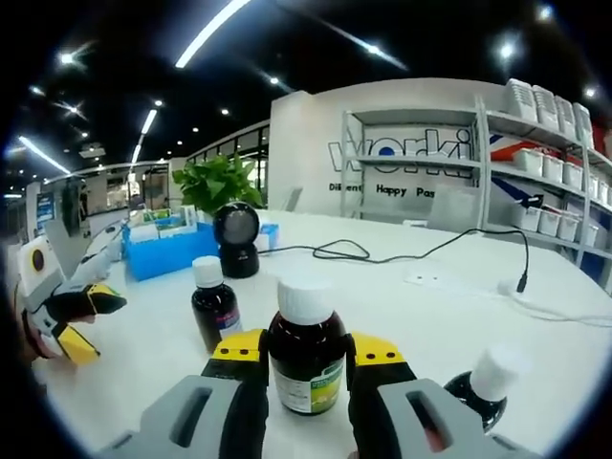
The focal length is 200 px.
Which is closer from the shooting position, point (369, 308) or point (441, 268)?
point (369, 308)

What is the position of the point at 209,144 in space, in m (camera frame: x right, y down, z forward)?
(-3.200, -2.813, 5.187)

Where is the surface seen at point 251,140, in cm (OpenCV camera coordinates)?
(-145.1, -225.3, 421.4)

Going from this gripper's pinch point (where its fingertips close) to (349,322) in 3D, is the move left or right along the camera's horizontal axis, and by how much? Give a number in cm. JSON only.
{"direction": "right", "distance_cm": 3.3}

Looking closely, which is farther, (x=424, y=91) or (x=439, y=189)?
(x=424, y=91)

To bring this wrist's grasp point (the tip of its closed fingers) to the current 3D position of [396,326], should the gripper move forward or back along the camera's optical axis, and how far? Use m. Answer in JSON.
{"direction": "forward", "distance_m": 0.090}

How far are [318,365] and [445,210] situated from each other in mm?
1729

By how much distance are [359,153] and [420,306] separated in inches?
102.02

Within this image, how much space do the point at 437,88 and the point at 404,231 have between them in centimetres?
243.1

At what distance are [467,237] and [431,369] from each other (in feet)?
2.369

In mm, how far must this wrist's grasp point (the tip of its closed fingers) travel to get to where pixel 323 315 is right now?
37

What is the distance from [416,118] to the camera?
1829 mm

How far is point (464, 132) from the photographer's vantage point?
66.14 inches

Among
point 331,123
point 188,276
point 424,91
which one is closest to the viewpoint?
point 188,276

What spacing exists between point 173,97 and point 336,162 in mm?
3300

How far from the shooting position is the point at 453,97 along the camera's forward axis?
1.606m

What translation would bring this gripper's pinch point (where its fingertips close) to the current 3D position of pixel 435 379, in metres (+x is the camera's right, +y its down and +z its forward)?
(0.102, 0.079, 0.001)

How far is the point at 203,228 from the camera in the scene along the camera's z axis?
1.526ft

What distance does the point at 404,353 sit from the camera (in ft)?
0.563

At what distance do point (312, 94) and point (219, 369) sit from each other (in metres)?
3.625

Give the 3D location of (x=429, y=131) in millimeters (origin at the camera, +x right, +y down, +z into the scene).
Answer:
(1423, -1288, 1951)

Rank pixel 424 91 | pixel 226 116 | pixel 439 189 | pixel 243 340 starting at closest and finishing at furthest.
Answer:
pixel 243 340 → pixel 439 189 → pixel 424 91 → pixel 226 116

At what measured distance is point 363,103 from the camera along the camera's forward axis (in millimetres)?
2352

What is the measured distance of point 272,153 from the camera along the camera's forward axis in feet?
10.645

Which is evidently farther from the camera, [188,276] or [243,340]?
[188,276]

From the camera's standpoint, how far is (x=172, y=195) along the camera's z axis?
537.6cm

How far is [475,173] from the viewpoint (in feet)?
5.346
